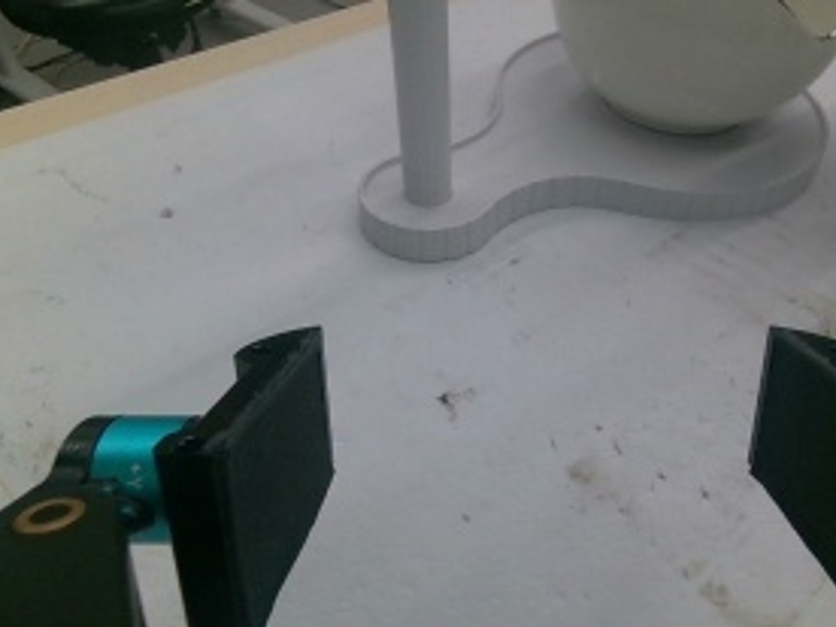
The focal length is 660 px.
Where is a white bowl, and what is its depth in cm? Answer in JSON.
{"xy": [695, 65], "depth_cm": 27.0}
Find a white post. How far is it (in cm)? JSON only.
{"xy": [428, 149], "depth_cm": 25.6}
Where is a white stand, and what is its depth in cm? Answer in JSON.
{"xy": [552, 155], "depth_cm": 30.2}
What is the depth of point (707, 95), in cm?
28.3
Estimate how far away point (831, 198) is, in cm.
31.5
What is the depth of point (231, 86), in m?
0.355
